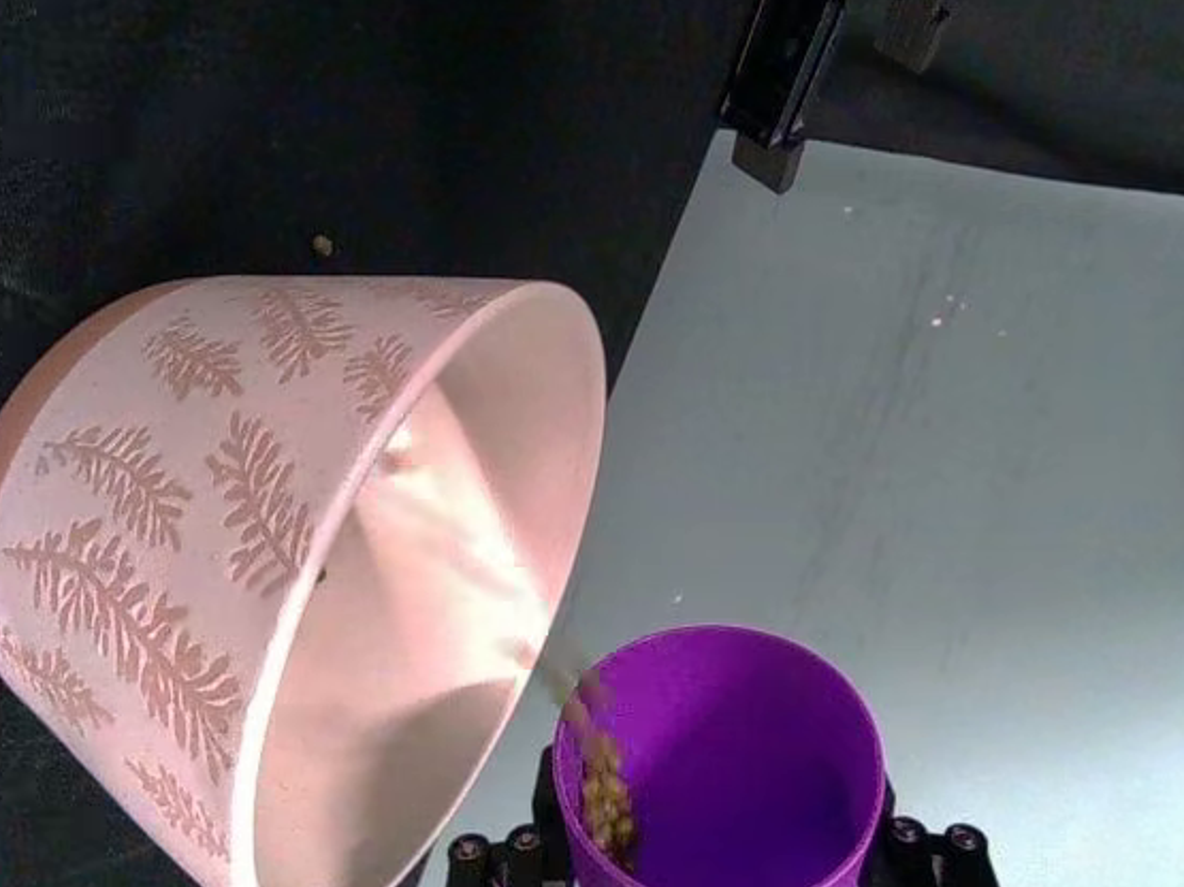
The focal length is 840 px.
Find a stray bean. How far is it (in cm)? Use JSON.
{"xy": [323, 246], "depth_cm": 21.1}
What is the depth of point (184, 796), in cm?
11.9
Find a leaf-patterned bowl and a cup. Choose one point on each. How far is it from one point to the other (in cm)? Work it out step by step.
Leaf-patterned bowl: at (205, 529), depth ≈ 11.8 cm
Cup: at (715, 817), depth ≈ 16.8 cm
Difference across the image ≈ 9.8 cm
Depth difference = 16.8 - 11.8 = 5.0 cm
Distance = √(difference across the image² + depth difference²) = √(9.8² + 5.0²) = 11.0 cm
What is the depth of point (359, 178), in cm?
21.8
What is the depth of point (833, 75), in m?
0.73
